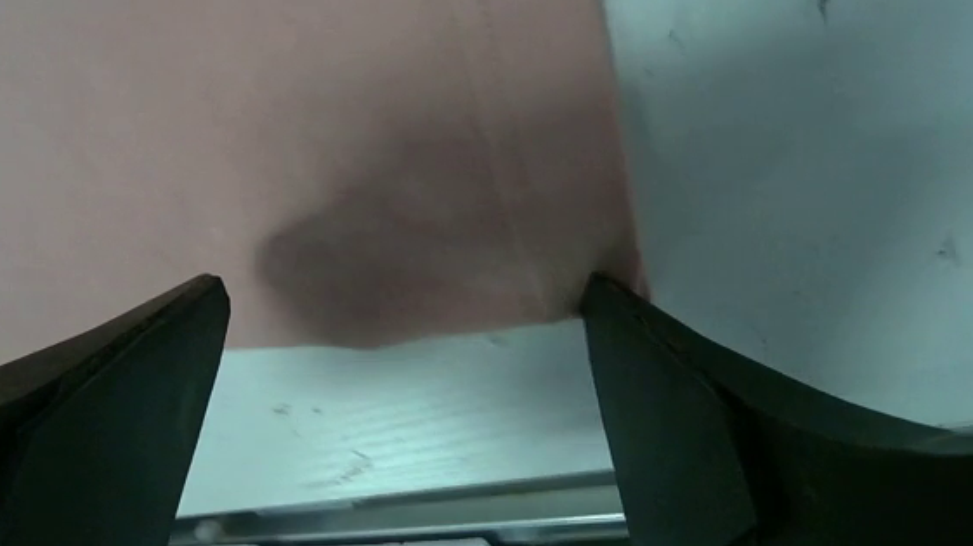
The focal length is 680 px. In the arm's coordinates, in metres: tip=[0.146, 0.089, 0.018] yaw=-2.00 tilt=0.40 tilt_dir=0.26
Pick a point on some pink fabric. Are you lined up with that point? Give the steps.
Pink fabric: pixel (271, 42)
Spot straight below the gripper: (416, 273)
Gap right in the image ≈ -0.029 m
Gap up in the image ≈ 0.053 m
Image right, in the arm's axes = (cos(yaw), sin(yaw)) = (cos(-2.00), sin(-2.00)) = (-0.416, -0.909)
Image up, in the arm's axes = (-sin(yaw), cos(yaw)) = (0.909, -0.416)
Move = gap right · image right + gap up · image up = -0.029 · (-0.416, -0.909) + 0.053 · (0.909, -0.416) = (0.060, 0.004) m
New position = tip + move = (0.146, 0.089) + (0.060, 0.004) = (0.206, 0.093) m
Distance to move = √(0.060² + 0.004²) = 0.060 m
Lined up (within 0.02 m)? 0.060 ≥ 0.02, so no
